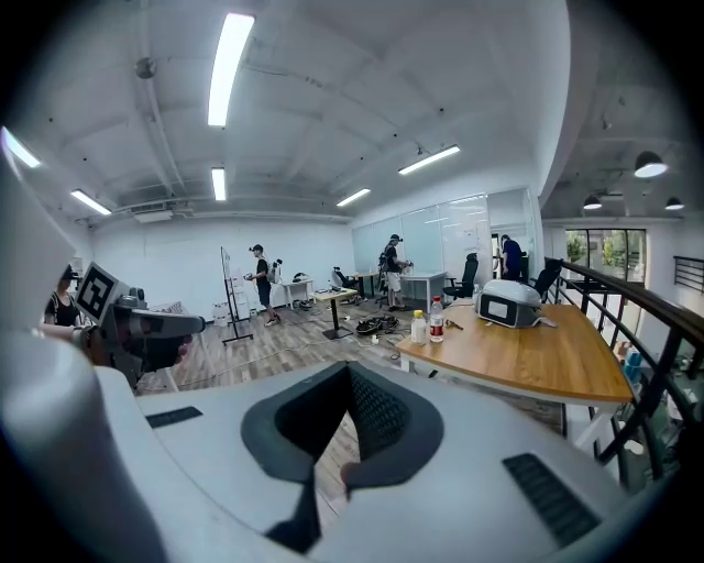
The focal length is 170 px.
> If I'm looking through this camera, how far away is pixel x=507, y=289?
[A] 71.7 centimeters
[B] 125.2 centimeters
A
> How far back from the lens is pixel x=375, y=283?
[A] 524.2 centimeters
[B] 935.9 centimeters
A
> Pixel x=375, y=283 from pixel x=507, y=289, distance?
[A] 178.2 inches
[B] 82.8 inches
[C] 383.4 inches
A
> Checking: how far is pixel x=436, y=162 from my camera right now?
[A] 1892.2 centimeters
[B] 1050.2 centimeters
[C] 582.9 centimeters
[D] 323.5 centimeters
D
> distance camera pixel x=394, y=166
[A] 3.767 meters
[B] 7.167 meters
A
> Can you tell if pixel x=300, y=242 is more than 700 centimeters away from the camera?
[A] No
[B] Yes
A
